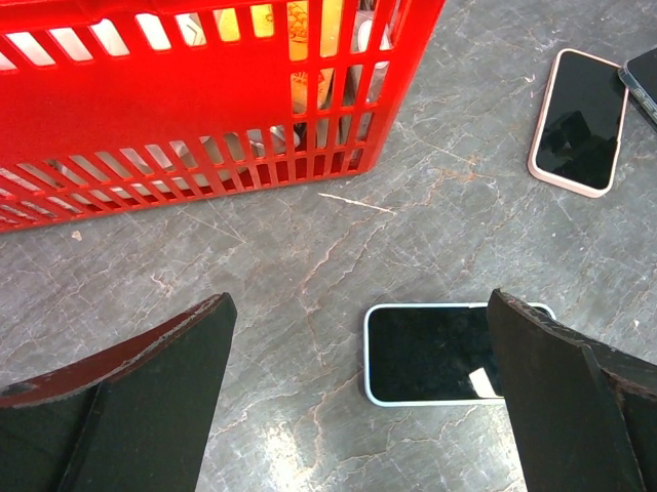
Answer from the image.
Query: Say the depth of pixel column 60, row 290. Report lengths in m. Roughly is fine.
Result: 0.36 m
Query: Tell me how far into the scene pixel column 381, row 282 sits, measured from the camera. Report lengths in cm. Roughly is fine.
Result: 36 cm
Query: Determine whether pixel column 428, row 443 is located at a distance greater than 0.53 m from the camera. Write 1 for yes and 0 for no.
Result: 0
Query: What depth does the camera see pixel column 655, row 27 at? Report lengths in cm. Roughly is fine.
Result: 44 cm
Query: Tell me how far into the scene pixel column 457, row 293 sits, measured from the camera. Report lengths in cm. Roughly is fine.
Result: 36 cm
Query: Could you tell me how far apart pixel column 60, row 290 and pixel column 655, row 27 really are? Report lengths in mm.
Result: 629 mm
